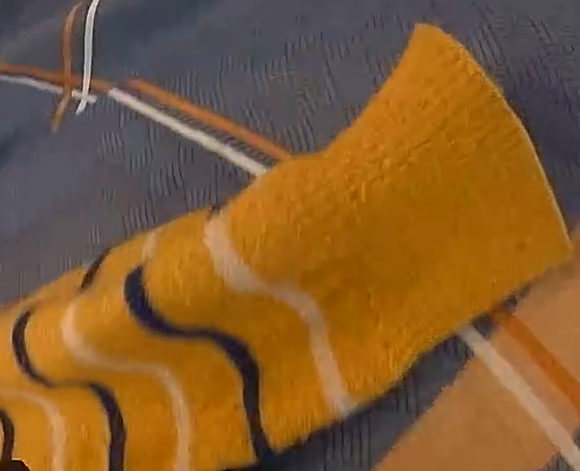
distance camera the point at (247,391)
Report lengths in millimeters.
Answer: 97mm
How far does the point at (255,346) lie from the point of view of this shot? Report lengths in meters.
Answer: 0.097m
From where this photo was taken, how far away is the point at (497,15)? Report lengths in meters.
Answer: 0.102m
